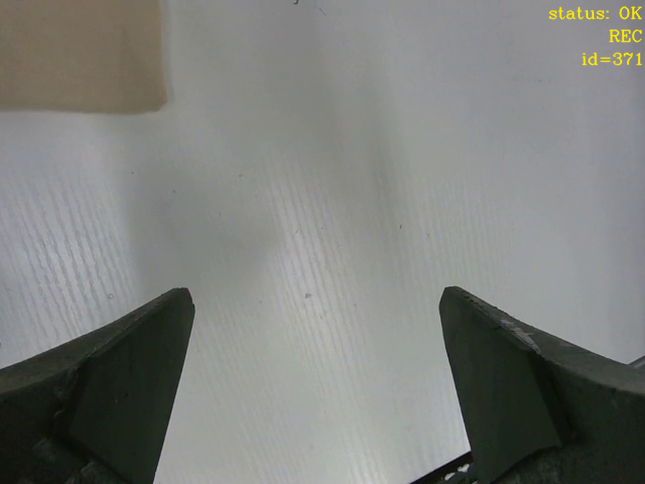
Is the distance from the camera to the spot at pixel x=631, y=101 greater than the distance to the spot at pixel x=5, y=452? Yes
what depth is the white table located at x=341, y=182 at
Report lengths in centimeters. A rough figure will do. Approx. 25 cm
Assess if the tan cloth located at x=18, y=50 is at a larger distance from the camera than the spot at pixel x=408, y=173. No
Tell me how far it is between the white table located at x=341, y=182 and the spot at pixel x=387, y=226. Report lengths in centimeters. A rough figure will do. Approx. 4 cm
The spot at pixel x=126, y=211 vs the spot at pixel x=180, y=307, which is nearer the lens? The spot at pixel x=180, y=307
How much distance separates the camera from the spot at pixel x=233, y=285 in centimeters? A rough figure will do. Approx. 23 cm
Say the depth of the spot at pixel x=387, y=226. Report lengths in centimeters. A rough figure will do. Approx. 26 cm
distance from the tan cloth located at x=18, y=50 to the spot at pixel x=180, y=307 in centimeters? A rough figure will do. Approx. 13 cm
